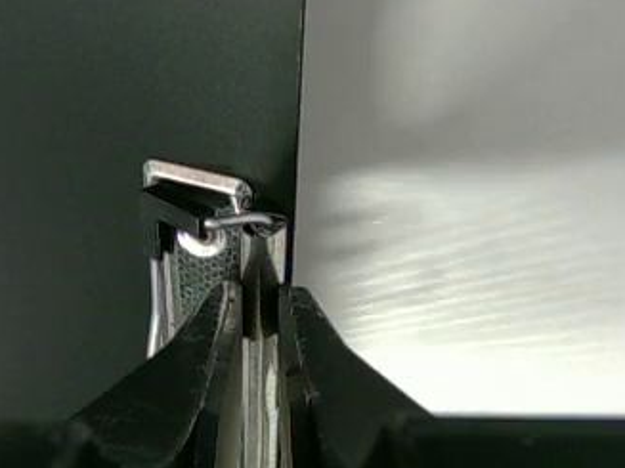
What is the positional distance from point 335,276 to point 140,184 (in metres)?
0.052

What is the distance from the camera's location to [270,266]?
16.0cm

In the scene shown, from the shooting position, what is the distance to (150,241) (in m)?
0.169

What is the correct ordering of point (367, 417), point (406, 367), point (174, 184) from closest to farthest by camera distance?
1. point (367, 417)
2. point (174, 184)
3. point (406, 367)

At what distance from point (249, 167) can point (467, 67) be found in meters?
0.050

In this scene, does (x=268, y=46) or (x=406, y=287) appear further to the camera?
(x=406, y=287)

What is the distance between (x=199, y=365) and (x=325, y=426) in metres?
0.027

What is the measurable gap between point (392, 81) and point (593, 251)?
0.194 ft

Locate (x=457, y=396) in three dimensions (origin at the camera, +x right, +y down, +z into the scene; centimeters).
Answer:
(3.8, 4.2, 20.3)

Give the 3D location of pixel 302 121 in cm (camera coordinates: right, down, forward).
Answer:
(-0.2, -2.5, 16.4)

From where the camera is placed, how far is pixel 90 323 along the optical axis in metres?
0.202

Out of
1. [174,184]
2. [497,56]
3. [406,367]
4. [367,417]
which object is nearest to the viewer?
[367,417]

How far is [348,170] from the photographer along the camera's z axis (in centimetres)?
16.9

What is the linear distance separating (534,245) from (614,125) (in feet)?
0.108

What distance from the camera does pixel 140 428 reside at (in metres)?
0.076

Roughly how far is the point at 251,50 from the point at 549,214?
0.073 metres

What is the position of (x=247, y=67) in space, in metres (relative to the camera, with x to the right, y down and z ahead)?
(-0.013, -0.034, 0.152)

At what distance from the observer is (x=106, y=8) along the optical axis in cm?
15.4

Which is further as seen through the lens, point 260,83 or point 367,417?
point 260,83

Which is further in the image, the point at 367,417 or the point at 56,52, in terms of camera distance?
the point at 56,52

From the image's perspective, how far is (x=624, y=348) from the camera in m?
0.185

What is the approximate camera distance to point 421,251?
178mm

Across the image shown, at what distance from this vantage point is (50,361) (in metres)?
0.215
